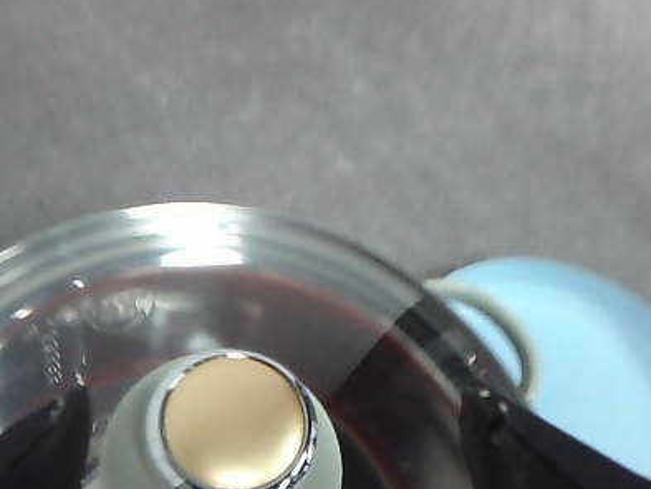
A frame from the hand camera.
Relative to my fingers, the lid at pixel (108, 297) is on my left.
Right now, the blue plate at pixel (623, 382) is 402 mm from the gripper tips.
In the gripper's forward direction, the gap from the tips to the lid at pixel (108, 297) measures 178 mm.
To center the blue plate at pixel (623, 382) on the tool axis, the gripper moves 211 mm to the right and 162 mm down.
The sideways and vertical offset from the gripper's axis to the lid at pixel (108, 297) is 70 mm to the left and 52 mm down.
